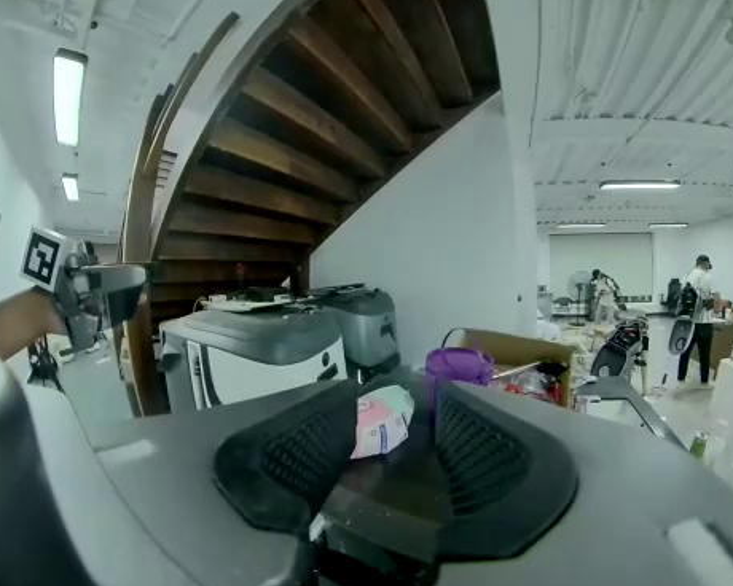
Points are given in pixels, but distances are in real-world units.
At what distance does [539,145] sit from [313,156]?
83.49 inches

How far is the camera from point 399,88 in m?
1.012

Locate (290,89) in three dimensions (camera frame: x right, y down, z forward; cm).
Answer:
(-36.6, -88.5, 84.5)

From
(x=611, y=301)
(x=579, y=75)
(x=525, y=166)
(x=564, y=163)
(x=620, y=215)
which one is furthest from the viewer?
(x=611, y=301)

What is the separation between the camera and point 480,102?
3.930ft

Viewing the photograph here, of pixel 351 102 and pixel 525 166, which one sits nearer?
pixel 351 102

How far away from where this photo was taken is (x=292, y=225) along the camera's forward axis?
1791 millimetres

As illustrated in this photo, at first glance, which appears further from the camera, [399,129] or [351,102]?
[399,129]

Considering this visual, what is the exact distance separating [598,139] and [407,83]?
78.99 inches

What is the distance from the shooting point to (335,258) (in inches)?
77.62

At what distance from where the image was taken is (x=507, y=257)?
1351 millimetres

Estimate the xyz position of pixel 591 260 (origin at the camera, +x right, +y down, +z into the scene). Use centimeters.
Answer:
(489.8, -59.7, 390.9)

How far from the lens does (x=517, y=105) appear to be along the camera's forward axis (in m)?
1.121

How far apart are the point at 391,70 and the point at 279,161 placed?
0.732 metres

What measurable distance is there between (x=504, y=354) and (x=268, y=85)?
1.610 m

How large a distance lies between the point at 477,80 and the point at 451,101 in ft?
0.779

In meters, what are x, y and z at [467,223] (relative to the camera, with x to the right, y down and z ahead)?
(0.654, -0.446, 1.431)

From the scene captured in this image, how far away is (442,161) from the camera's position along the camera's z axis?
4.732 ft

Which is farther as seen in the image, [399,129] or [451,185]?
[451,185]

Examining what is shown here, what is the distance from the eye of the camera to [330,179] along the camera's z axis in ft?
4.823

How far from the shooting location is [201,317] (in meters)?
0.811

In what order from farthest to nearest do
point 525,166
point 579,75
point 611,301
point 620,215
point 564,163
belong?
point 611,301 > point 620,215 > point 564,163 > point 525,166 > point 579,75

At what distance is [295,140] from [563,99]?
2002 millimetres
